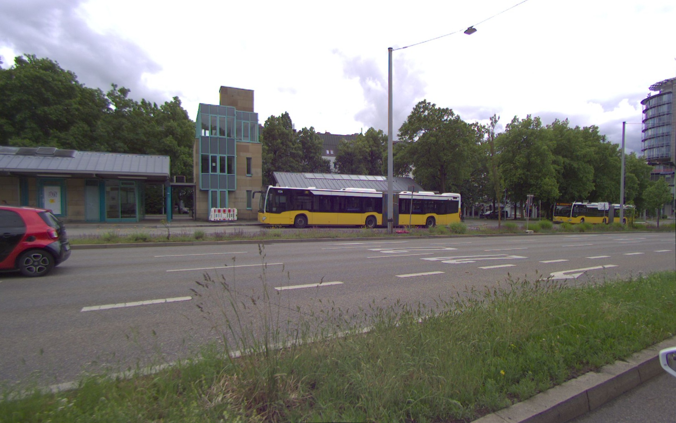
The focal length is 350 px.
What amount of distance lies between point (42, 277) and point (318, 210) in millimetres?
19321

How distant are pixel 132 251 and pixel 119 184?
1492 centimetres

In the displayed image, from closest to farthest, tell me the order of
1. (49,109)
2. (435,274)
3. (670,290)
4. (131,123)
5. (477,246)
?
(670,290) < (435,274) < (477,246) < (49,109) < (131,123)

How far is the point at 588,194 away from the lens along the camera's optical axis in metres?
60.4

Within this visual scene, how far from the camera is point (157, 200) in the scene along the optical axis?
43.0 m

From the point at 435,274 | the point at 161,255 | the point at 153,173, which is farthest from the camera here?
the point at 153,173

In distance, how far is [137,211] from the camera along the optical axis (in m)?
25.1

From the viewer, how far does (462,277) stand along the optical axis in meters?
7.81

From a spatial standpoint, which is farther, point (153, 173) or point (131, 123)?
point (131, 123)

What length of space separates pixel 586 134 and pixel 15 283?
229 feet

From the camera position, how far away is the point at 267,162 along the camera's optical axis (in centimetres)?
5615

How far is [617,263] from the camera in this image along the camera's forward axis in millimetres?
10391

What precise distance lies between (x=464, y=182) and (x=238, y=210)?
40077mm

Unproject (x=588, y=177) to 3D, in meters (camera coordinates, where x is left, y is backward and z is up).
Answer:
(-40.09, -55.99, 5.65)

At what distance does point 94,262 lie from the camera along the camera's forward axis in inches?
371

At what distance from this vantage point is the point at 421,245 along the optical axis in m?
14.8

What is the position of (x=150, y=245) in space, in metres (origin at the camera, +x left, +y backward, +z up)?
(7.30, -13.30, -1.16)

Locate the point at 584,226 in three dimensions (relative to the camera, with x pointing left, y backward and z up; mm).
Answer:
(-21988, -31266, -1081)

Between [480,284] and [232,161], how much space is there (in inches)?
972

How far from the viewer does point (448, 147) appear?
41.8 meters

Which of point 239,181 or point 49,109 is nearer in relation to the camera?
point 239,181

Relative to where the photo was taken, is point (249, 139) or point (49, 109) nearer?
point (249, 139)

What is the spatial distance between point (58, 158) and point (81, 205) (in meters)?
3.62
